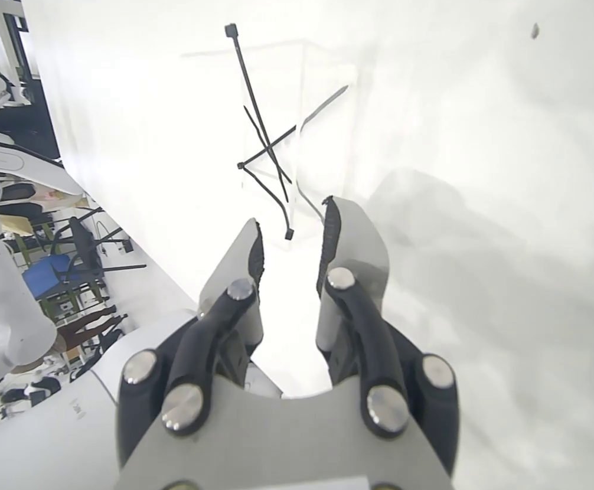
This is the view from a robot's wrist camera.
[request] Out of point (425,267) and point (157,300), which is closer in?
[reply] point (425,267)
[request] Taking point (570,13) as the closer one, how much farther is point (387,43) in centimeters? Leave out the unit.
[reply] 3.4
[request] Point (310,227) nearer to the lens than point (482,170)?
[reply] nope
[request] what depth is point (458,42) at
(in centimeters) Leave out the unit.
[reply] 9.7
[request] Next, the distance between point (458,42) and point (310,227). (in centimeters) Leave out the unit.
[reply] 11.5
